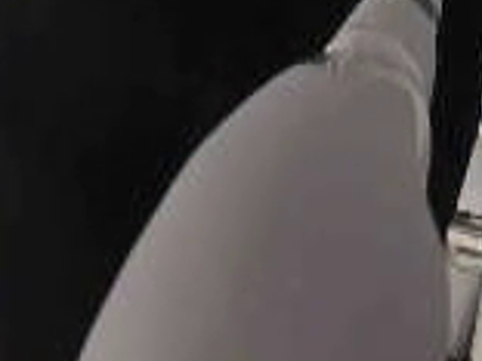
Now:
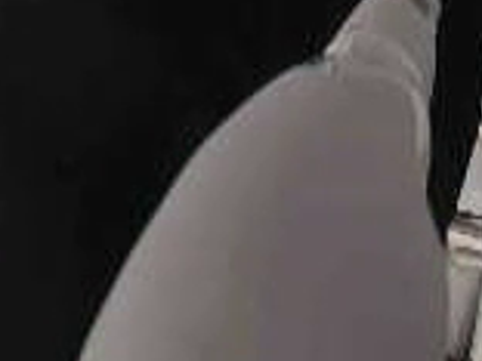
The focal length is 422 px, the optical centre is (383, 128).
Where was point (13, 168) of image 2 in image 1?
[36, 170]
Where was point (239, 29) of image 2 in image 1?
[261, 24]
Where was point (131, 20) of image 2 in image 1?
[151, 18]
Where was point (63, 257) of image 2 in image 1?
[89, 257]
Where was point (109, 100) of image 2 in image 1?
[132, 99]
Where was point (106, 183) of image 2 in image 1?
[131, 181]
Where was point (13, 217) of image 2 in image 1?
[37, 219]
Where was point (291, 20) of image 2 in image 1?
[314, 13]
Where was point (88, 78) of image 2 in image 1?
[109, 78]
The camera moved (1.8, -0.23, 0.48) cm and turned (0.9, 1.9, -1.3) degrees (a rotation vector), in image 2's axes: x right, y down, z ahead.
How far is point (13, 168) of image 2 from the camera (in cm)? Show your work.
In image 1: (36, 170)
Lens distortion: too large to triangulate
Depth ~ 70.3 cm
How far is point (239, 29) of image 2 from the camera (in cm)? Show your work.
In image 1: (261, 24)
Lens distortion: too large to triangulate
Depth ~ 73.3 cm
